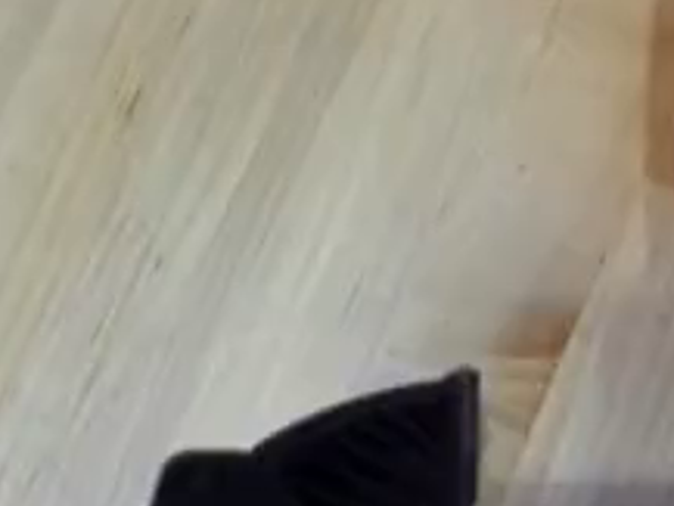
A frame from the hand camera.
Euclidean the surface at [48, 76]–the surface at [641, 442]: 206mm
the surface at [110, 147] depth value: 346mm
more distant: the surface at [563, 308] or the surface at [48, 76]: the surface at [48, 76]
